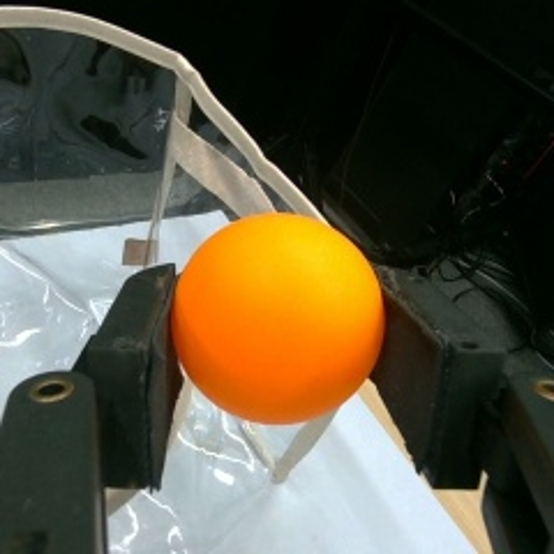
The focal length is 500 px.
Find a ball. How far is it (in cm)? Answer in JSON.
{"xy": [275, 331], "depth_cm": 8.1}
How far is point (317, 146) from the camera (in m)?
1.483
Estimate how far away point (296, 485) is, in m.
0.356
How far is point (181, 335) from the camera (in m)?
0.088
